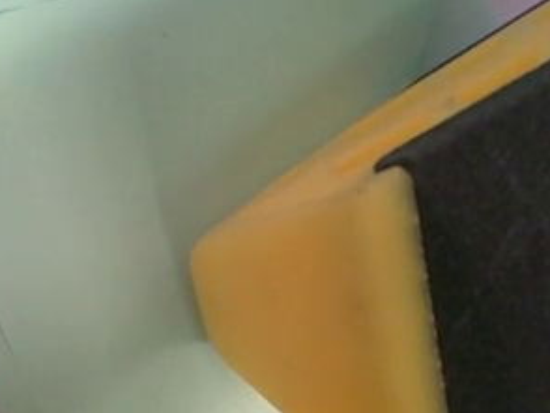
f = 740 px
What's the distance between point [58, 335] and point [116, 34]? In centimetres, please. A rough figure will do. 4 cm.
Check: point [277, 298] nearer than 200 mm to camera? Yes.
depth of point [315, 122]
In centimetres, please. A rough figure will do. 10 cm.
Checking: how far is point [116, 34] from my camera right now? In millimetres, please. 89 mm.
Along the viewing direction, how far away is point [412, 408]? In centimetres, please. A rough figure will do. 6 cm.
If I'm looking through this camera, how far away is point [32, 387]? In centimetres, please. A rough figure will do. 8 cm.
